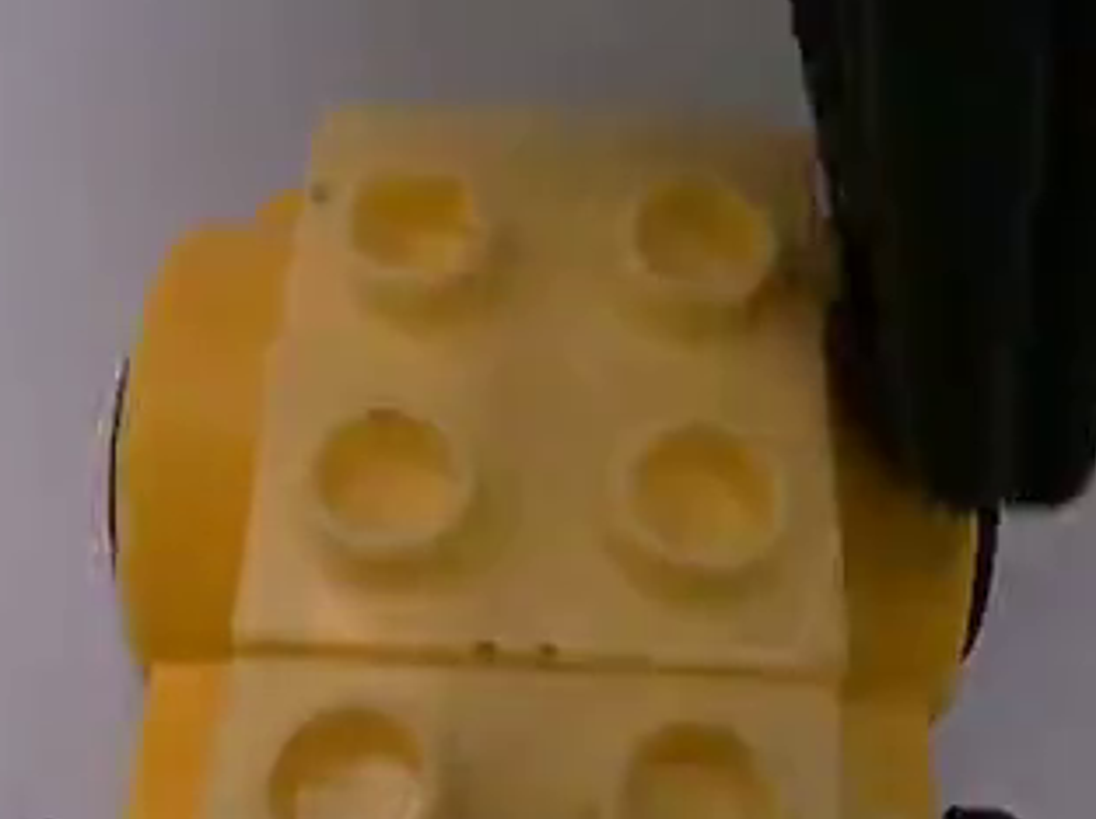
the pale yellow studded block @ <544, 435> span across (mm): 31
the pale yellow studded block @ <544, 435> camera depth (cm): 7.3
